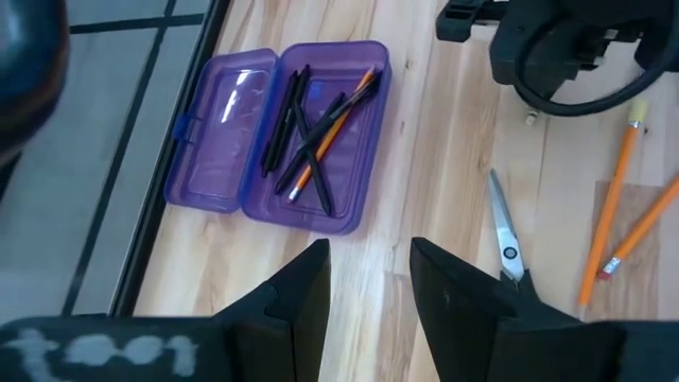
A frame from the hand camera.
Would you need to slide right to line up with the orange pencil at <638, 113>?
yes
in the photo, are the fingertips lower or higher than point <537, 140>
lower
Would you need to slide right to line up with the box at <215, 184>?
no
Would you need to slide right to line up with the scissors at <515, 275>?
yes
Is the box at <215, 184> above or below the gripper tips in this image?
above
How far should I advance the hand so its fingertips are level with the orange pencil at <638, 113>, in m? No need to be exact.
0.21
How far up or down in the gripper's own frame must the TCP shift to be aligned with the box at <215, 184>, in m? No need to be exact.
down: 0.08
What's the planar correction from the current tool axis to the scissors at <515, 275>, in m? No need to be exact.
right: 0.14, down: 0.11
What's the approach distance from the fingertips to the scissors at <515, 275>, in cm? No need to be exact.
16
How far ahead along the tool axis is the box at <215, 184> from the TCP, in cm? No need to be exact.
32
